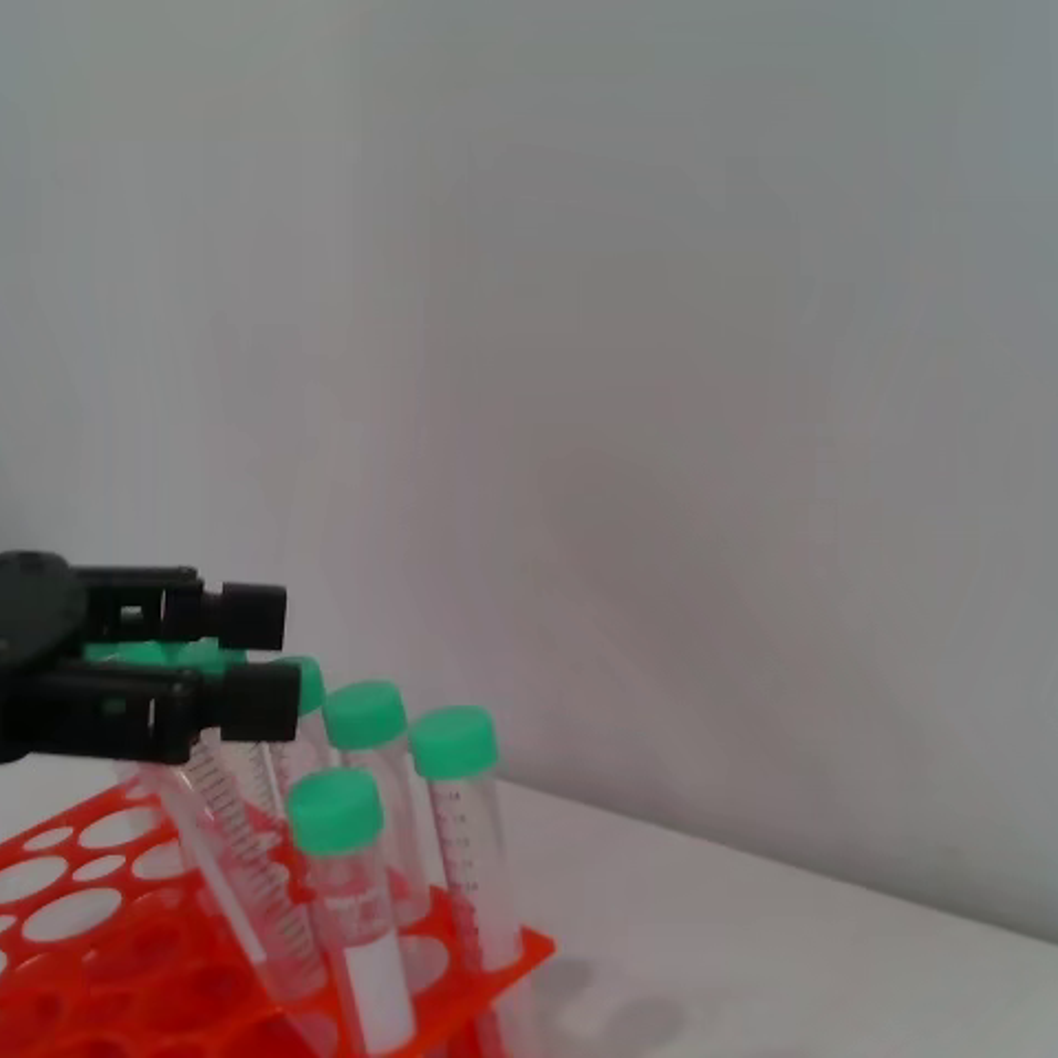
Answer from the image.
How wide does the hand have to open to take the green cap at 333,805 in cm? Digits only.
2.2
